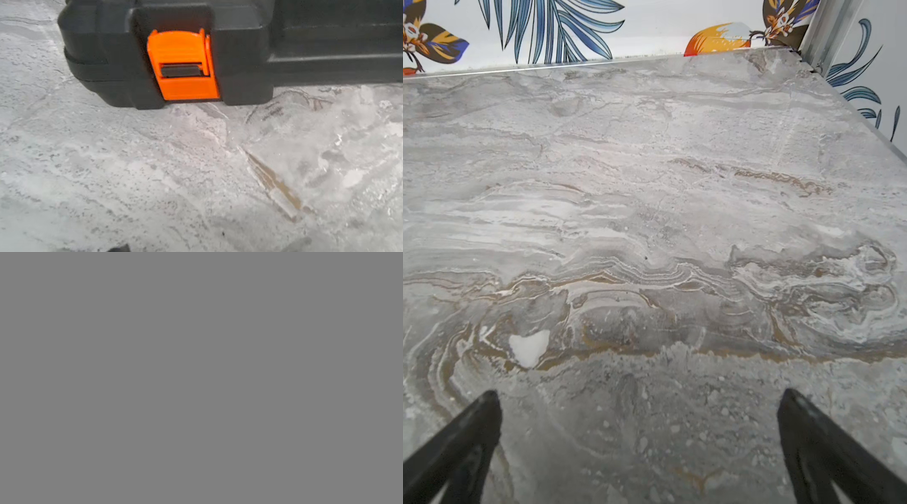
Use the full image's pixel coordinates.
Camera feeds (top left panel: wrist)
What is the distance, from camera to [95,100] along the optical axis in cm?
24.0

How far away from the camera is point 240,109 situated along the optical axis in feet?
0.679

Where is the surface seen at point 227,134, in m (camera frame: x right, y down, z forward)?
(0.019, 0.005, 0.197)

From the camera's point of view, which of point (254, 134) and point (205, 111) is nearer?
point (254, 134)

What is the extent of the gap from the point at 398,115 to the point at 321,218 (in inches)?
3.69

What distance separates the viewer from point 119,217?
18.1cm

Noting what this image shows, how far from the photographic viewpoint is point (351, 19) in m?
0.177

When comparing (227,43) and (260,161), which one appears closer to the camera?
(227,43)

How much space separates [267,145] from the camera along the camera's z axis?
0.611ft

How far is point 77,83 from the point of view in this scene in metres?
0.256

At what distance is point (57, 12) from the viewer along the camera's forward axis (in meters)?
0.329

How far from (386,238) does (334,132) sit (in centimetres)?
6.8

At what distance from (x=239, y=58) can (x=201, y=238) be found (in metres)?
0.095

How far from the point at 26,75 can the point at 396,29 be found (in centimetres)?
29.3

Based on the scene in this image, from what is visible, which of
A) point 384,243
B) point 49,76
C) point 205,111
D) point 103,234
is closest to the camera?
point 384,243

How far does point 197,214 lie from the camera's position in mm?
171

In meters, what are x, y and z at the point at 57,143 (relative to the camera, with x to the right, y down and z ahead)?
(-0.093, 0.010, 0.223)

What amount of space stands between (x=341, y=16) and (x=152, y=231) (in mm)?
172

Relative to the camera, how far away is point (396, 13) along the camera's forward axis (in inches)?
6.58

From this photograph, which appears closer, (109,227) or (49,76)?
(109,227)

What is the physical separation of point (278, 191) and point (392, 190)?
0.067 m

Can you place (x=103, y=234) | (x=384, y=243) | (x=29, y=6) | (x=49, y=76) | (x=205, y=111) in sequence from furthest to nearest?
(x=29, y=6) > (x=49, y=76) > (x=205, y=111) > (x=103, y=234) > (x=384, y=243)

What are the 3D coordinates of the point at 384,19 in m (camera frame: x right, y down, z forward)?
(0.125, -0.069, 0.172)
